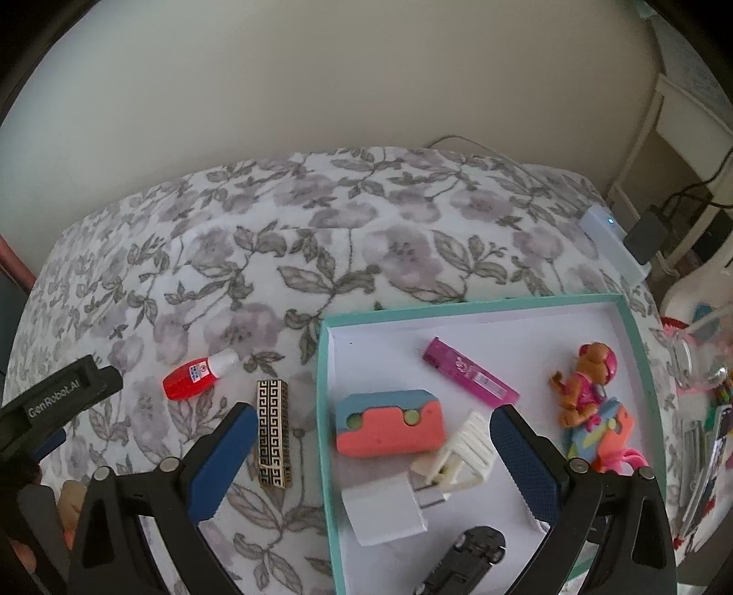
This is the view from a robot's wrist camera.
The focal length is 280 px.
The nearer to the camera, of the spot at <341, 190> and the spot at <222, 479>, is the spot at <222, 479>.
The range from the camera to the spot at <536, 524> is 14.4 cm.
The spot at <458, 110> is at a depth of 31.6 cm.
